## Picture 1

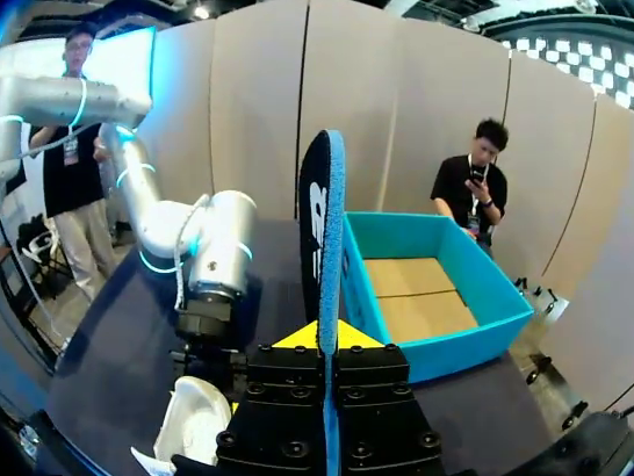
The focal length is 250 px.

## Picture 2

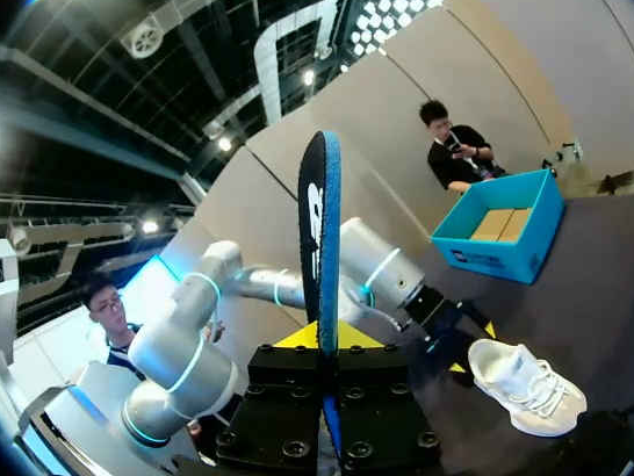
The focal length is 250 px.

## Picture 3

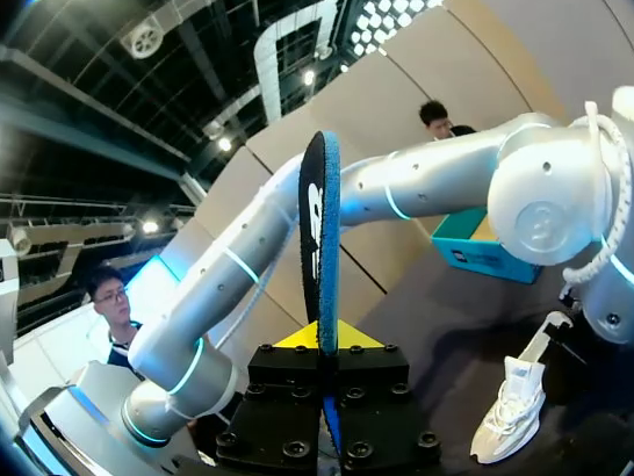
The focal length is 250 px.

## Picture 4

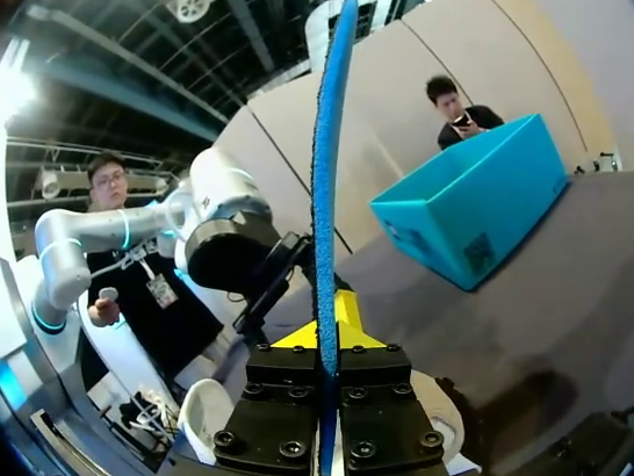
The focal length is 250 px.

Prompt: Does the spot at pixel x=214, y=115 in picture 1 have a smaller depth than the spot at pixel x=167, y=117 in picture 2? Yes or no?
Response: yes

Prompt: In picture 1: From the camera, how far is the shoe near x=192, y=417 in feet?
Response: 0.8

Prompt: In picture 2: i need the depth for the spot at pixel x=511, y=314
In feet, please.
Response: 1.4

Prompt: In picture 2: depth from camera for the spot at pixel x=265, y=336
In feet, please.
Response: 6.7

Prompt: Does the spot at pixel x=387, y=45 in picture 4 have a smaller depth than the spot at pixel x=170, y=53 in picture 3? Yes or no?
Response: yes

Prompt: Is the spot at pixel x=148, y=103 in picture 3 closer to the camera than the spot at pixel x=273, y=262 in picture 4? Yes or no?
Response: no

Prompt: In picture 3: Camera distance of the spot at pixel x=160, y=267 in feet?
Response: 5.3

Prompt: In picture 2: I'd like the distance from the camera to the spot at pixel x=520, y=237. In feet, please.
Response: 1.3

